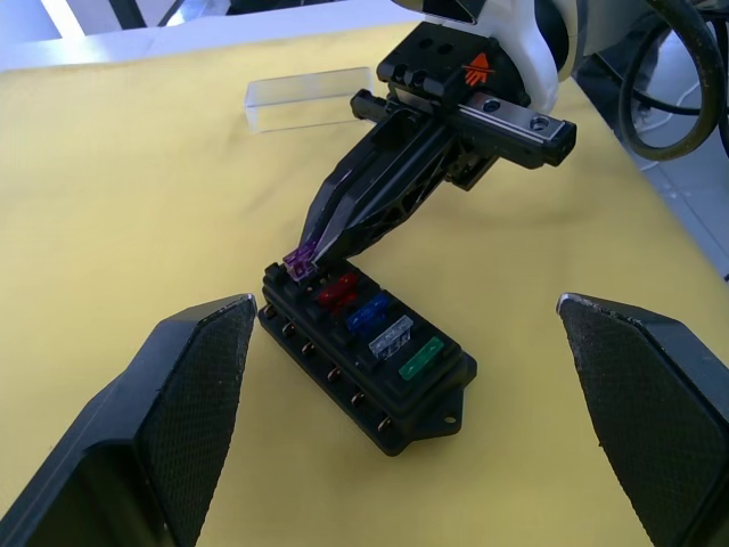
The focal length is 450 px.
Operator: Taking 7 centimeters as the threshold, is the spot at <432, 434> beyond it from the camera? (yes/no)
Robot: yes
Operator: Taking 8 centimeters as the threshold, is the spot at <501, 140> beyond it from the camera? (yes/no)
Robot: yes
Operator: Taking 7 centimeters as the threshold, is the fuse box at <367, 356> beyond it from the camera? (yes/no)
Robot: yes
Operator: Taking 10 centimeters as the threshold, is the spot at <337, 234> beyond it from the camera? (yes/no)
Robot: yes
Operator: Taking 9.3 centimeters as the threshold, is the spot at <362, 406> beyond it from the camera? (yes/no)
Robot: yes
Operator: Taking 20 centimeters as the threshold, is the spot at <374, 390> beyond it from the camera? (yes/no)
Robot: no
